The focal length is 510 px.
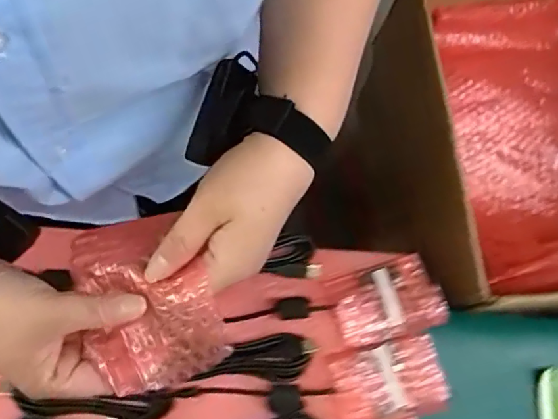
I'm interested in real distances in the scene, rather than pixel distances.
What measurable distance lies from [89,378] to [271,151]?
0.178 meters

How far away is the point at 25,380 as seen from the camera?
28.7 centimetres

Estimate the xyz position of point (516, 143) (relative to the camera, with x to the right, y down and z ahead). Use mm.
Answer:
(302, -84, 696)

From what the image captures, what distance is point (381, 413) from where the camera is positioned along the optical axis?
48.8cm

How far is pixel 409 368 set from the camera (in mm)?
493

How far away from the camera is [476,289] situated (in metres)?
0.530

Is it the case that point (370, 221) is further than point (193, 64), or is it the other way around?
point (370, 221)

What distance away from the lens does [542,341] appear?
56.1 centimetres

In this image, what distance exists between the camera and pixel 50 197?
11.93 inches

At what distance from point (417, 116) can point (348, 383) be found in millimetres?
306

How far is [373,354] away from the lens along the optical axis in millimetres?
496

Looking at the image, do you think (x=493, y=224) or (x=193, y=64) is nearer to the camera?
(x=193, y=64)

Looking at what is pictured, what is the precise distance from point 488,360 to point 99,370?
426 mm

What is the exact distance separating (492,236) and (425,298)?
0.583ft

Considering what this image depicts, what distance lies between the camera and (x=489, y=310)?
1.887 feet

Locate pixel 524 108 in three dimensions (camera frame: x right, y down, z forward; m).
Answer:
(0.313, -0.129, 0.699)

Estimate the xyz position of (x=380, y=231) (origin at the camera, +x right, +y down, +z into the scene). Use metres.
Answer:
(0.137, 0.031, 0.722)

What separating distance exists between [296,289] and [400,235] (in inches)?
8.73

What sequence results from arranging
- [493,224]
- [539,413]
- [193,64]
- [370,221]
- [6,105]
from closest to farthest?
[6,105] → [193,64] → [539,413] → [493,224] → [370,221]

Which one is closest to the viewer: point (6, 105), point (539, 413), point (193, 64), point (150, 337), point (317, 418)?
point (6, 105)

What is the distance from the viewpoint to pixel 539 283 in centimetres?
63.8

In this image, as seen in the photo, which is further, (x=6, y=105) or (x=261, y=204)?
(x=261, y=204)

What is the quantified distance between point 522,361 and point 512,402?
4.3cm
